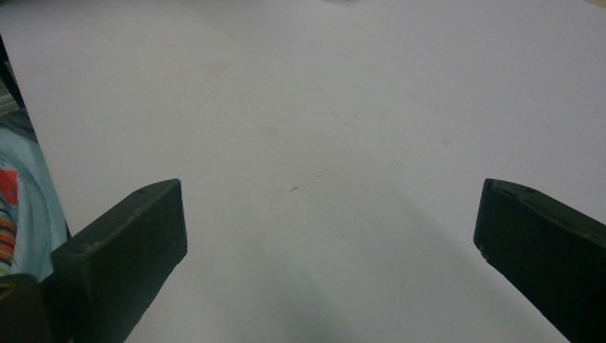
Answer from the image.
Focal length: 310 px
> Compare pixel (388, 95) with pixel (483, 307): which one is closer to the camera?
pixel (483, 307)
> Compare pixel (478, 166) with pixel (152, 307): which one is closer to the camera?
pixel (152, 307)
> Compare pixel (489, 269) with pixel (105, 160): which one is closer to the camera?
pixel (489, 269)
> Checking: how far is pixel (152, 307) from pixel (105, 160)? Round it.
approx. 11 centimeters
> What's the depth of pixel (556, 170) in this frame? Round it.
approx. 21 centimeters
